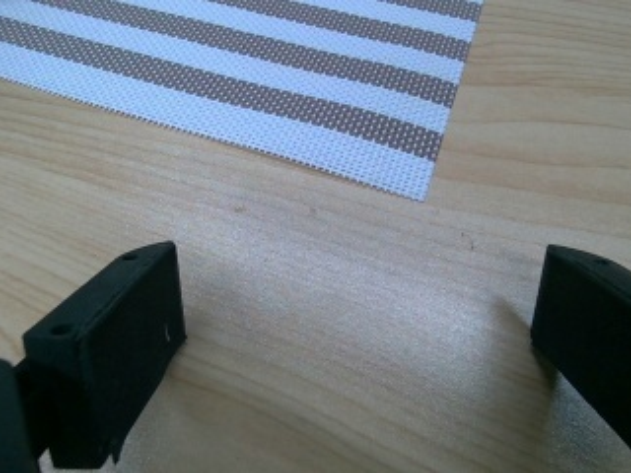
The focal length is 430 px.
Estimate the camera's range to the surface at x=140, y=284. (Unit: centimetres)
=> That's 7.1 cm.
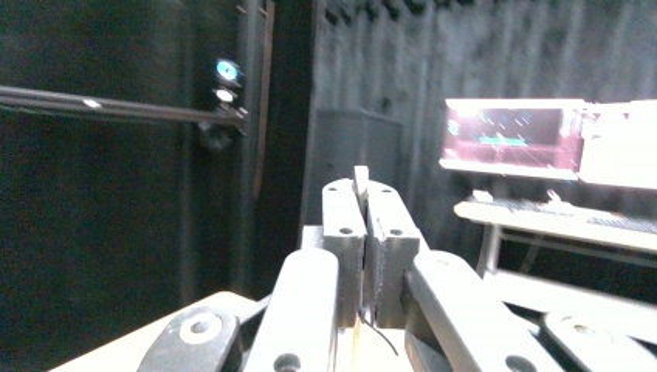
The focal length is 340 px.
Estimate the camera's range to the surface at x=234, y=123. (Unit: centimetres)
=> That's 147.8 cm.
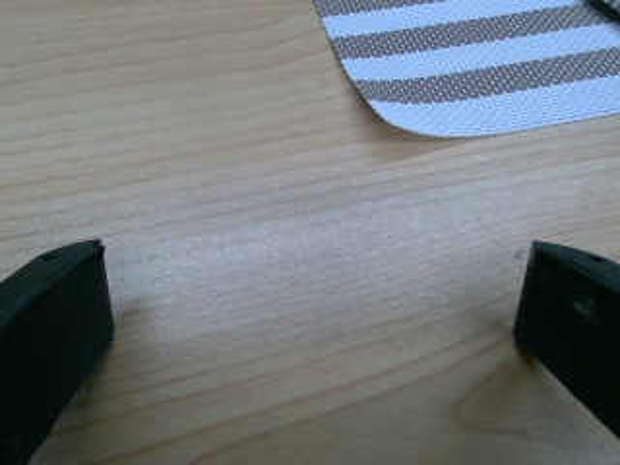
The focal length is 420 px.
Estimate the camera's range to the surface at x=322, y=258. (Unit: centimetres)
=> That's 10.7 cm.
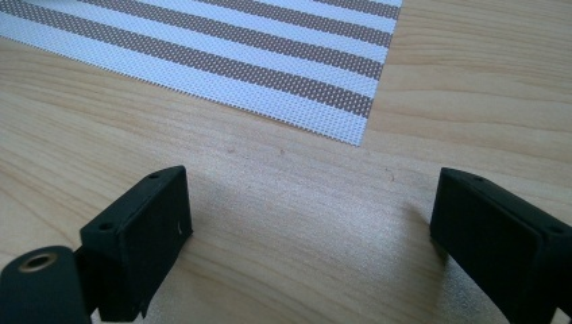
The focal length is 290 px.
Estimate the camera's range to the surface at x=319, y=228. (Unit: centimetres)
=> That's 10.2 cm.
